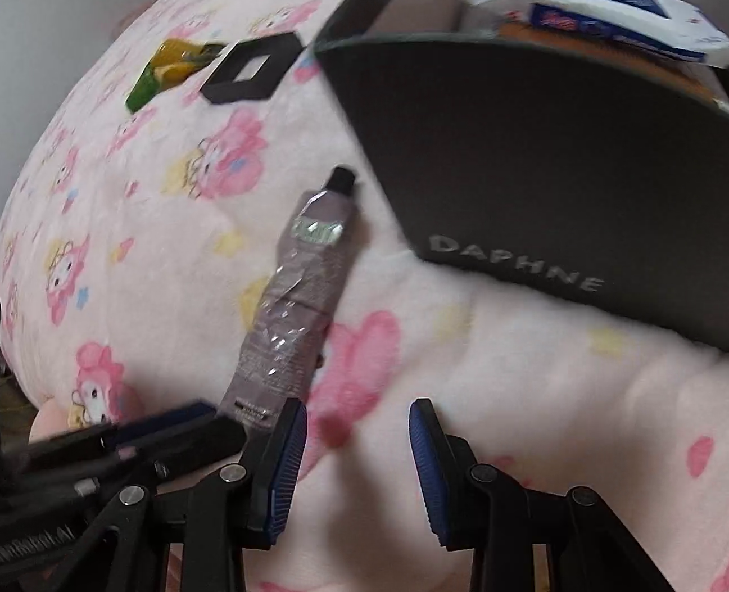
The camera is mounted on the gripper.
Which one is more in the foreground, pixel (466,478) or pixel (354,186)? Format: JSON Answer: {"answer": "pixel (466,478)"}
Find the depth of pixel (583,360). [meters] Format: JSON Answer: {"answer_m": 0.113}
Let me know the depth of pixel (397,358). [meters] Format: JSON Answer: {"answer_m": 0.136}
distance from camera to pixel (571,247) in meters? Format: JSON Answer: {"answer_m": 0.097}
